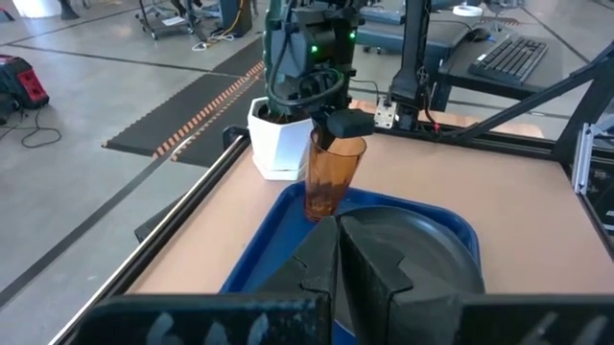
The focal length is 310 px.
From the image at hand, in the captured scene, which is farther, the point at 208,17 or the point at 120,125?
the point at 208,17

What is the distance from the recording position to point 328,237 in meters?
0.085

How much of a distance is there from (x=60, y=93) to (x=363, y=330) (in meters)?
3.866

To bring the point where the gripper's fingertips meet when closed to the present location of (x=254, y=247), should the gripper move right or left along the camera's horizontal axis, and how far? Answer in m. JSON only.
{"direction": "left", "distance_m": 0.101}

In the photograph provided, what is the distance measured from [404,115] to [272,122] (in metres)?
0.388

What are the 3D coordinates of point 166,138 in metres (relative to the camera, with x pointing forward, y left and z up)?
(2.408, 1.115, 0.289)

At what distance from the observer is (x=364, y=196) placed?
2.003 ft

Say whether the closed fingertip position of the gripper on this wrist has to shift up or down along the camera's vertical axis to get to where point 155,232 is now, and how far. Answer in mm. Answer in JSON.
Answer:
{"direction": "down", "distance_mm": 81}

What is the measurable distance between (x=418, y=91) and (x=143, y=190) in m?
1.827

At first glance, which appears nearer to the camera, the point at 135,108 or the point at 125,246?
the point at 125,246

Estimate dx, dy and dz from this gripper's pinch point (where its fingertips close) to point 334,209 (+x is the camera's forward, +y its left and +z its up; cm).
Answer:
(46.2, -3.5, -4.3)

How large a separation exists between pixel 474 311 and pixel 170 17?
559.5 centimetres

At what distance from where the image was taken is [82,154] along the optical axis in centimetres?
223.9

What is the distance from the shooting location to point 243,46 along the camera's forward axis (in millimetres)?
4053

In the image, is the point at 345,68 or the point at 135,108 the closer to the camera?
the point at 345,68

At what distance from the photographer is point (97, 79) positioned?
10.594 feet

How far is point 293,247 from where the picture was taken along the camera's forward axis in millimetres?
535

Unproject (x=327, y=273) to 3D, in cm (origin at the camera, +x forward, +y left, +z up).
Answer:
(6.4, -0.4, -2.0)

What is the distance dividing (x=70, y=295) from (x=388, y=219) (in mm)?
1599

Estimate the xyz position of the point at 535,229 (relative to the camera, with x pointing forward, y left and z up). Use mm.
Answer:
(620, -456, -109)

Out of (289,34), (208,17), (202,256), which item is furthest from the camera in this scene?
(208,17)

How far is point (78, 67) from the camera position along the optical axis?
3459 millimetres

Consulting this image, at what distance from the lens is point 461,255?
49.0cm

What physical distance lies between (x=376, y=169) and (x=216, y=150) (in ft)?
5.808

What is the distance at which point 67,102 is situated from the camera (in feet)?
9.322

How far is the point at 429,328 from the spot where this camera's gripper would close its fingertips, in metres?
0.066

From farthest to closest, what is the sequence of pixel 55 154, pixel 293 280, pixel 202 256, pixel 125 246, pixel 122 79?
1. pixel 122 79
2. pixel 55 154
3. pixel 125 246
4. pixel 202 256
5. pixel 293 280
